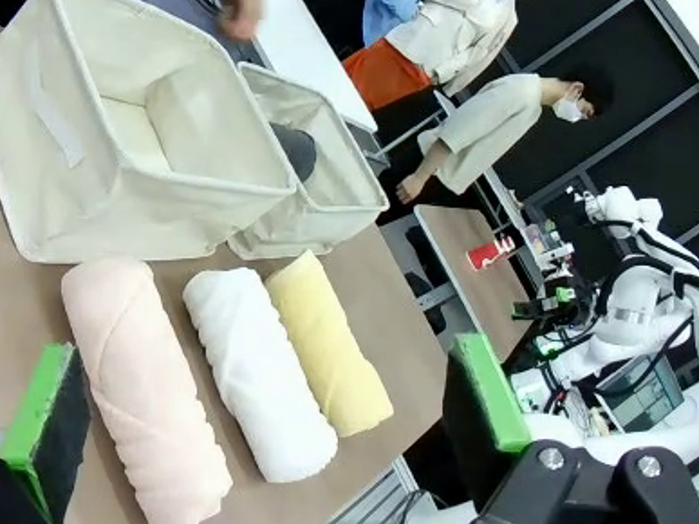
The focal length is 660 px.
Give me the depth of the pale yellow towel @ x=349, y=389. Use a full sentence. Along the camera's viewing axis, the pale yellow towel @ x=349, y=389 is 695 mm out.
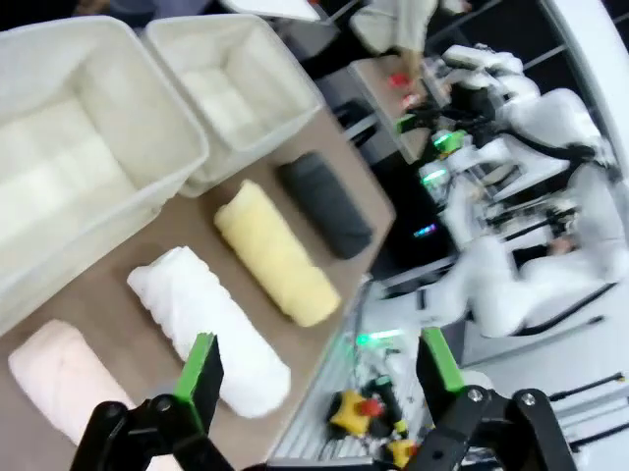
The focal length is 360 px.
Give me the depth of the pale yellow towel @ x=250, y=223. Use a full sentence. Along the camera's viewing axis, the pale yellow towel @ x=250, y=223 is 447 mm out.
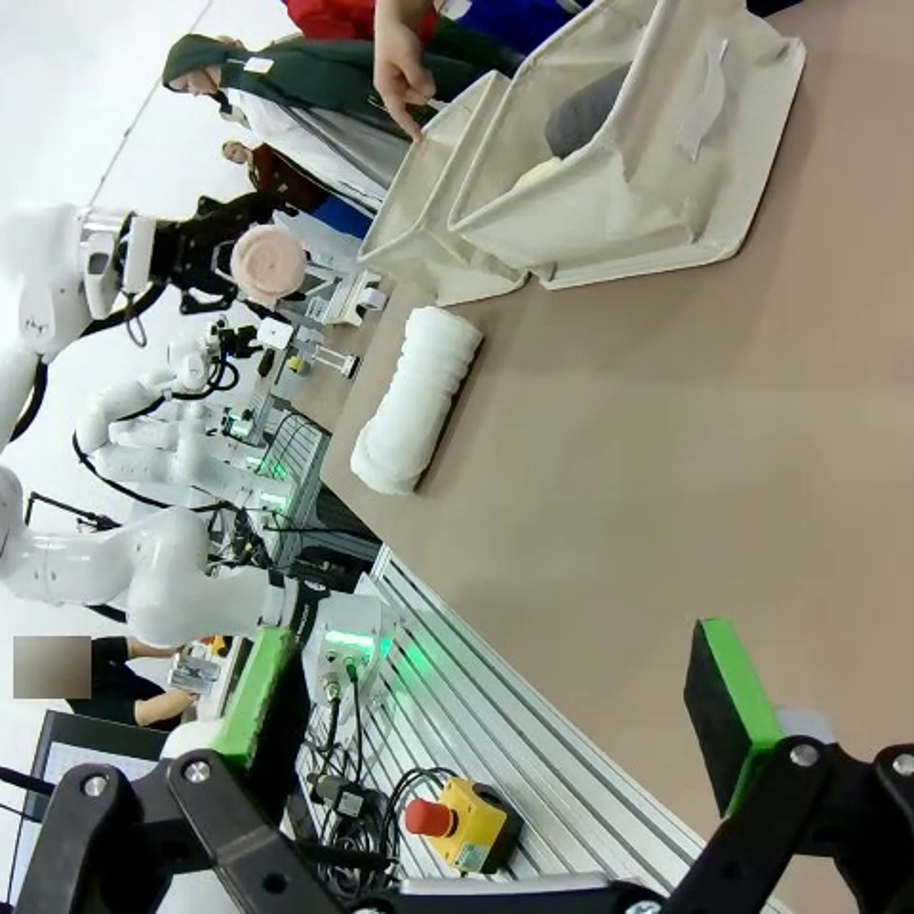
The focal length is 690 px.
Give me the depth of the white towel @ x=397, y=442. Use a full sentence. Along the camera's viewing axis, the white towel @ x=397, y=442 is 731 mm out.
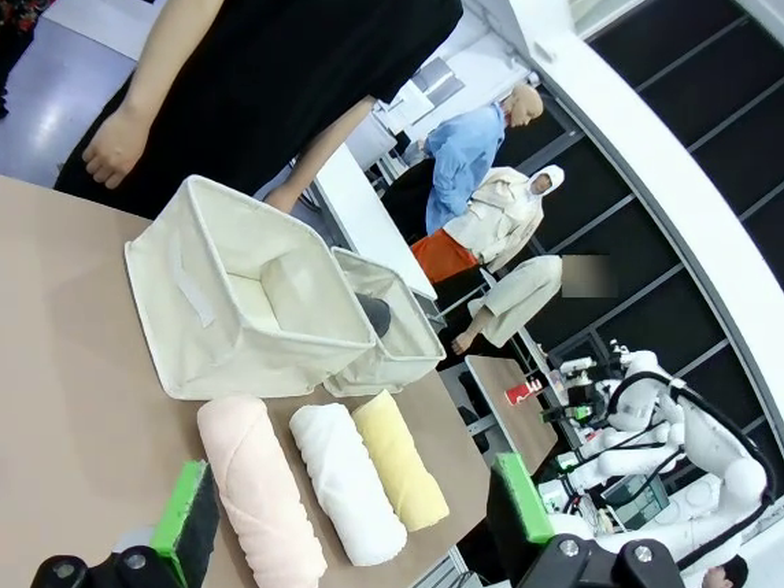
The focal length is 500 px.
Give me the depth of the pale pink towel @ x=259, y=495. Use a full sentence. Along the camera's viewing axis, the pale pink towel @ x=259, y=495 is 452 mm out.
